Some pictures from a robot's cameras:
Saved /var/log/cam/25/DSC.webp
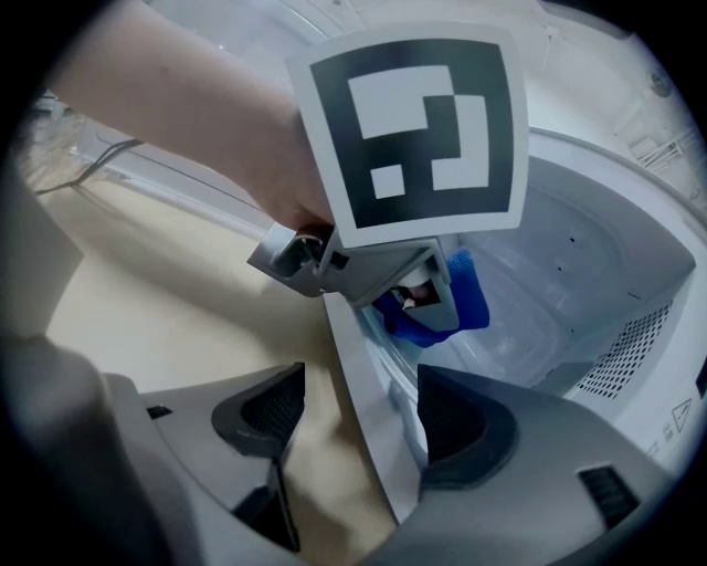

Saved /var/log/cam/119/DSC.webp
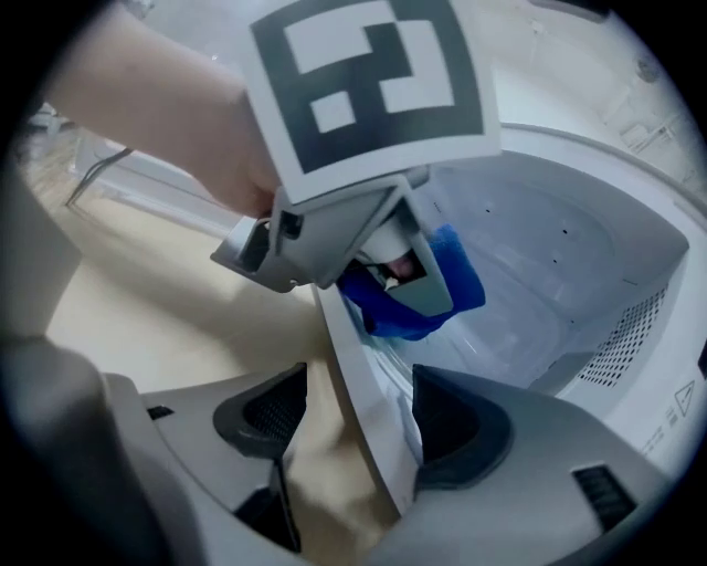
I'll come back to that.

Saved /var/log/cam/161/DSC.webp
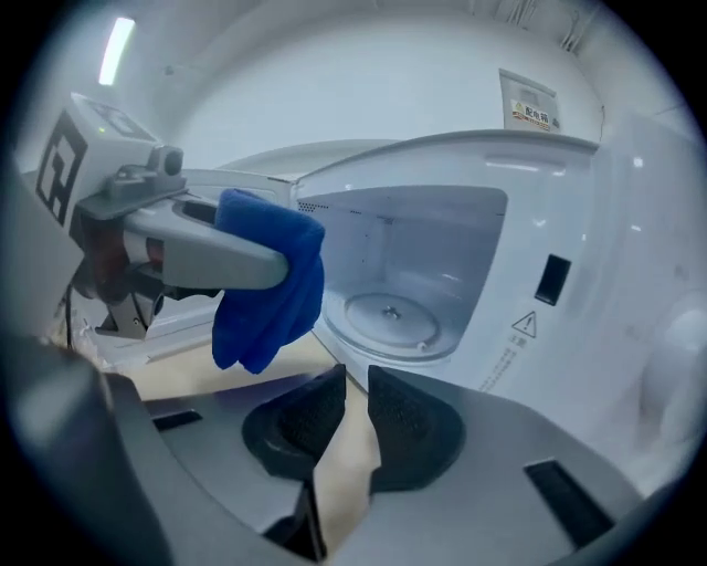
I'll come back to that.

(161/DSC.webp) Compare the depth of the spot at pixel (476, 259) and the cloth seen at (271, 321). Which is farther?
the spot at pixel (476, 259)
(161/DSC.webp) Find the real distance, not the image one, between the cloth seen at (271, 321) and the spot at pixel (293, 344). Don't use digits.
eighteen centimetres
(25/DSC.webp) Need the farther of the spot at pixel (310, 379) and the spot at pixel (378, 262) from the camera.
the spot at pixel (310, 379)
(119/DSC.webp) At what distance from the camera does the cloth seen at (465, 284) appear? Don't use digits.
thirteen centimetres
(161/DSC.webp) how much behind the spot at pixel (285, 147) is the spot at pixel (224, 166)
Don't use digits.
twenty-six centimetres
